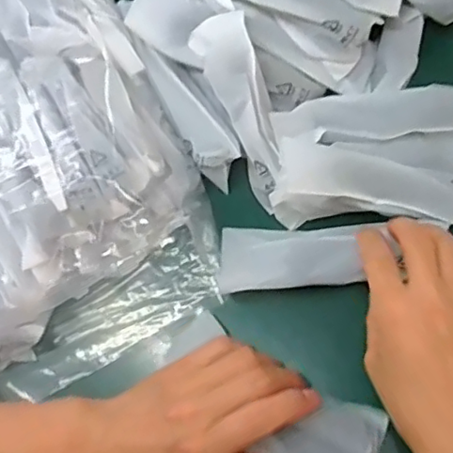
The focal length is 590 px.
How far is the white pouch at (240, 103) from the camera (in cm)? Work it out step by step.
Edge pixels: (212, 16), (264, 178)
Real size ≈ 11.8 cm
Size in pixels = √((264 − 212)² + (178 − 16)²) = 170 px
Depth = focal length × real size ÷ size in pixels = 590 × 11.8 ÷ 170 = 41.0 cm
